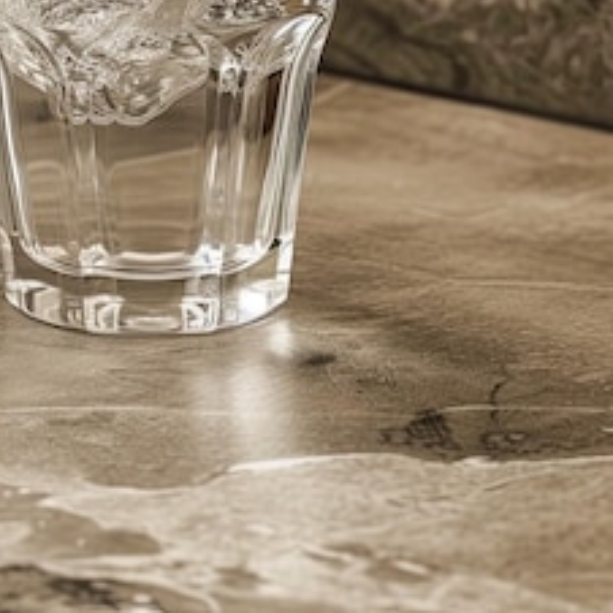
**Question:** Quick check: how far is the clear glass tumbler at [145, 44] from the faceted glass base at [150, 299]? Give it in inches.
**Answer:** A string stretched from the clear glass tumbler at [145, 44] to the faceted glass base at [150, 299] would measure 2.2 in.

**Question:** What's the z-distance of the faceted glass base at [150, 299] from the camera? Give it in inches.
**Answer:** The faceted glass base at [150, 299] has a depth from the camera of 33.1 in.

